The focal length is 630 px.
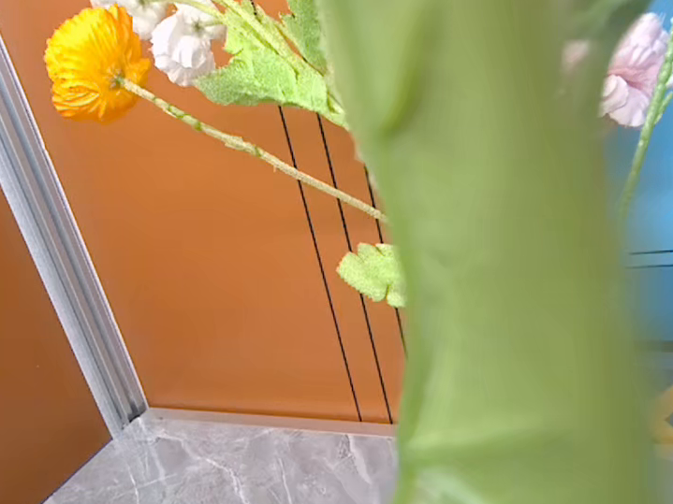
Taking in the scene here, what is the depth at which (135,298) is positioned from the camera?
783 millimetres

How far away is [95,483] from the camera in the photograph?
685 mm

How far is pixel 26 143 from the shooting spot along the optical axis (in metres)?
0.739

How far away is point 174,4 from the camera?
40.8 centimetres

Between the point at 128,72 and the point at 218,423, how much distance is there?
45.2 cm

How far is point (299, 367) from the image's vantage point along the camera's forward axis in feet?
2.309

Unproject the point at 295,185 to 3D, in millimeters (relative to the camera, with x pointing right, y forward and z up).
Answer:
(-38, 617, 59)

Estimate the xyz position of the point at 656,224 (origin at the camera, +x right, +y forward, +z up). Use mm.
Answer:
(250, 479, 19)

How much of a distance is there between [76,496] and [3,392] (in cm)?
14.5

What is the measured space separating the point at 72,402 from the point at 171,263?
227 mm

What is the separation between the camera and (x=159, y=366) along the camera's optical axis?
2.669 feet

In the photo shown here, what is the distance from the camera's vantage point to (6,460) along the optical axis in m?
0.722

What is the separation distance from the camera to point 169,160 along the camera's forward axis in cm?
67.5

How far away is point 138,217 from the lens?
2.383 feet

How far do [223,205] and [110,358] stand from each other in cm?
28.5

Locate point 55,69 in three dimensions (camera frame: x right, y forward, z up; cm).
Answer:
(-14.9, 35.1, 9.0)
